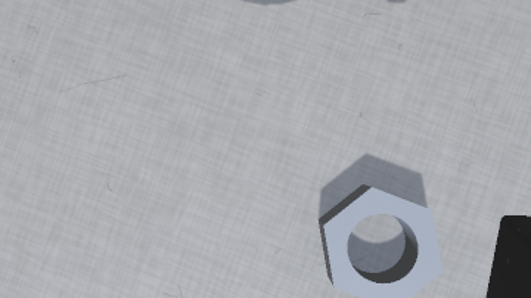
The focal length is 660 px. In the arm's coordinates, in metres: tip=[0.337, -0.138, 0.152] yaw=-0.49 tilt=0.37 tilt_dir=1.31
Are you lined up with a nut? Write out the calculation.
Nut: pixel (407, 267)
Going straight down, the gripper lands at: (226, 193)
Error right in the picture ≈ 0.068 m
Error up in the picture ≈ -0.023 m
Picture right, in the arm's axes = (cos(yaw), sin(yaw)) = (cos(-0.49), sin(-0.49)) = (0.882, -0.471)
Picture up, in the arm's axes = (-sin(yaw), cos(yaw)) = (0.471, 0.882)
Move = error right × picture right + error up × picture up = 0.068 × (0.882, -0.471) + (-0.023) × (0.471, 0.882) = (0.049, -0.052) m
Target = tip + move = (0.337, -0.138) + (0.049, -0.052) = (0.386, -0.190) m
Length of the move = √(0.049² + (-0.052)²) = 0.071 m
Lined up (within 0.02 m)? 0.071 ≥ 0.02, so no
